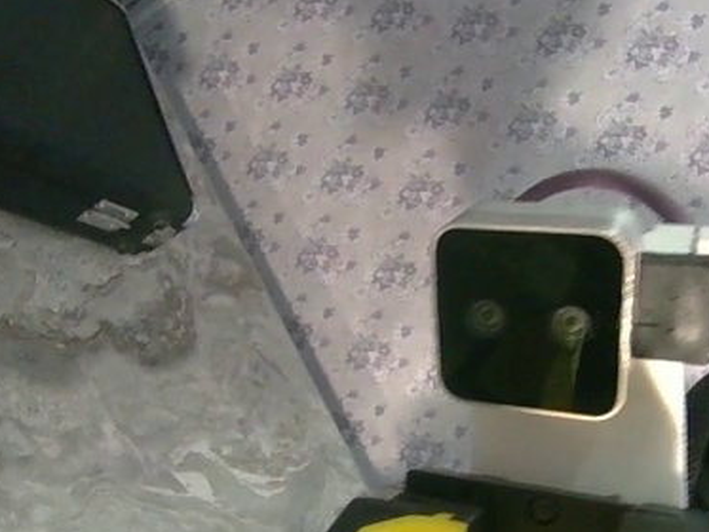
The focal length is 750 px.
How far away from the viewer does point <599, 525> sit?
roughly 147 mm
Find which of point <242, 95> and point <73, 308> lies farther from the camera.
point <242, 95>
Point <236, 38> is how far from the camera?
roughly 841 mm
